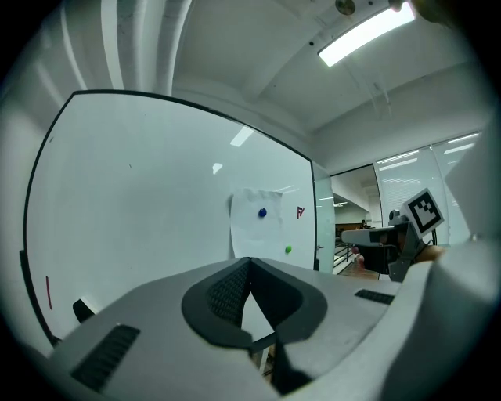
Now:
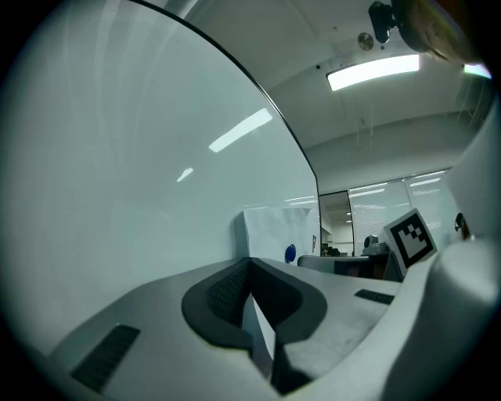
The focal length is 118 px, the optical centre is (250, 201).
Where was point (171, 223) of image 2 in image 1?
[210, 198]
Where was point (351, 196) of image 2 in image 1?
[378, 169]
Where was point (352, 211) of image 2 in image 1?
[380, 187]
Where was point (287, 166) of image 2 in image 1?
[262, 167]
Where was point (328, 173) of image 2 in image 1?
[352, 147]
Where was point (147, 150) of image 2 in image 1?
[201, 183]
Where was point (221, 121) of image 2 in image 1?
[219, 164]
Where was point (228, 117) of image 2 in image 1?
[222, 160]
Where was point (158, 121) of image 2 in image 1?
[201, 174]
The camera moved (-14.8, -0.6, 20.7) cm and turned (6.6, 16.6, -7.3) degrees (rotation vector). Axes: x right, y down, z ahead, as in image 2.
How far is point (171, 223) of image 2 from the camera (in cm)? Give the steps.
Same point in image 1: (210, 198)
Lens distortion: too large to triangulate
Depth ≈ 6.5 cm
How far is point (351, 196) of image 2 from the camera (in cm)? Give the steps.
Same point in image 1: (378, 169)
Lens distortion: too large to triangulate
Depth ≈ 188.4 cm
